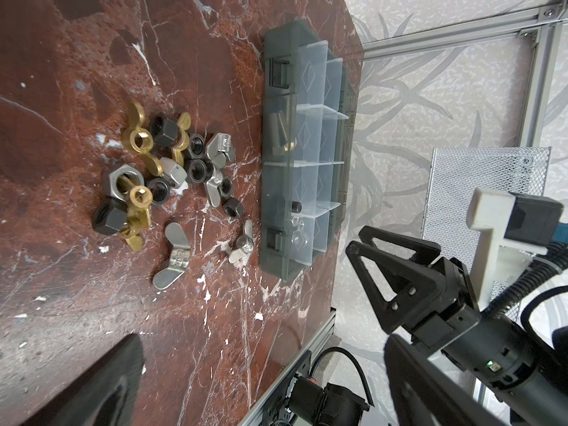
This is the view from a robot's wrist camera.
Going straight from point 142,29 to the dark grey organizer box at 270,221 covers 22 cm.
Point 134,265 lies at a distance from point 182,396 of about 16 cm.
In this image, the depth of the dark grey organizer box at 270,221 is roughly 32 cm.
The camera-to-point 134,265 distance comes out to 18 cm.
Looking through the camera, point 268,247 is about 33 cm away.
